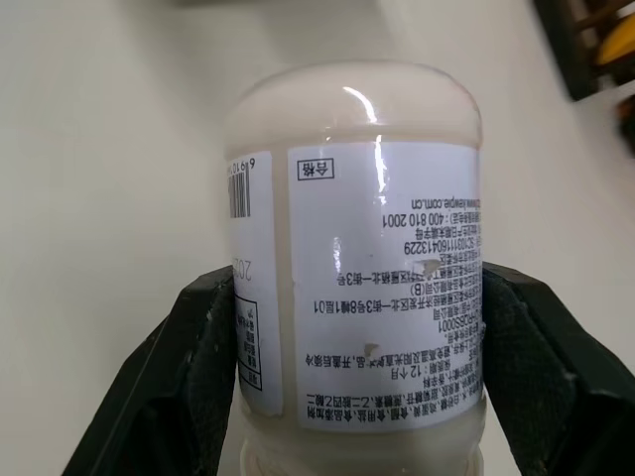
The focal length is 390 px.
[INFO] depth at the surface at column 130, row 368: 6 centimetres
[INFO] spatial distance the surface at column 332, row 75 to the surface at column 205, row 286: 5 centimetres
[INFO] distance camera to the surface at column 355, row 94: 7 centimetres
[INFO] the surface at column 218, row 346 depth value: 7 centimetres
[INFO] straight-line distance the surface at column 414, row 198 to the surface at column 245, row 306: 4 centimetres
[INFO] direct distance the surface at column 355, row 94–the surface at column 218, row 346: 5 centimetres
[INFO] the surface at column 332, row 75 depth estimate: 7 centimetres
